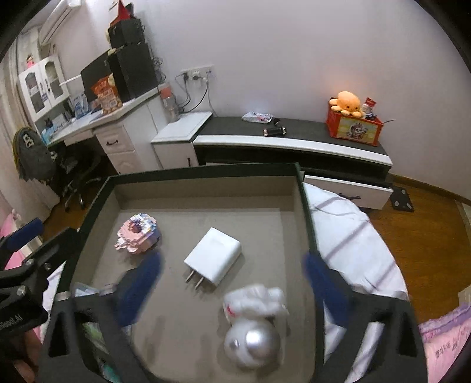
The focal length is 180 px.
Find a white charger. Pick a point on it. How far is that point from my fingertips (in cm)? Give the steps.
Where the fingertips would meet: at (233, 252), depth ≈ 12.9 cm
White charger: at (218, 250), depth ≈ 17.8 cm
Forward = object depth - fingertip depth = 17.8 - 12.9 = 4.9 cm
Right of the fingertips ≈ -1.5 cm
Down from the fingertips ≈ 1.2 cm
Distance = √(forward² + right² + down²) = √(4.9² + (-1.5)² + 1.2²) = 5.3 cm
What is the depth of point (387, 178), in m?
0.781
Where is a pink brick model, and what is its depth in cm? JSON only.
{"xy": [138, 233], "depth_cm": 20.0}
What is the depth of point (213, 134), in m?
1.024
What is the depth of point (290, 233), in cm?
20.4
